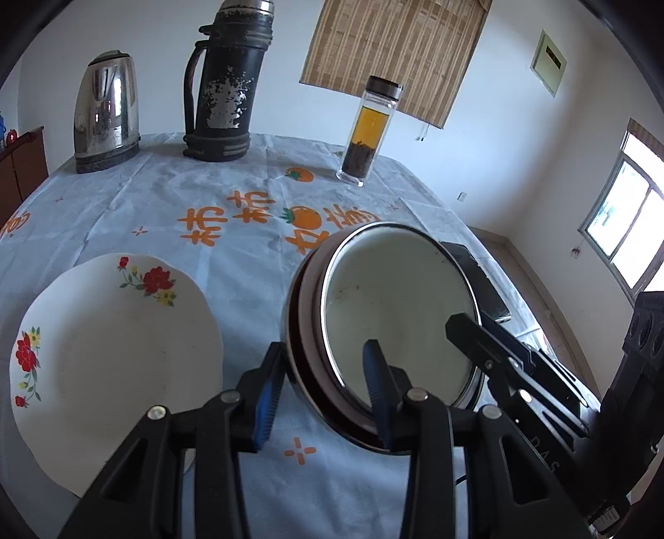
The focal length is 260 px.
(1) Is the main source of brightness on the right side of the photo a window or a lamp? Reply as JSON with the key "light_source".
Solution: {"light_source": "window"}
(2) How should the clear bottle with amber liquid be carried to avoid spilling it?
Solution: Upright, with its lid on
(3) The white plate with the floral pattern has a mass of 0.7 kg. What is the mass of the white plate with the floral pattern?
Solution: The plate has a mass of 0.7 kg.
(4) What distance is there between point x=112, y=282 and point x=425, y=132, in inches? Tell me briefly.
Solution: Looks like 84.0 in.
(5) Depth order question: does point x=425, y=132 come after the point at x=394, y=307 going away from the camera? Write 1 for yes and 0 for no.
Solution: 1
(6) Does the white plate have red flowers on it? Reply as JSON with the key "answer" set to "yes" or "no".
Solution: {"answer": "yes"}
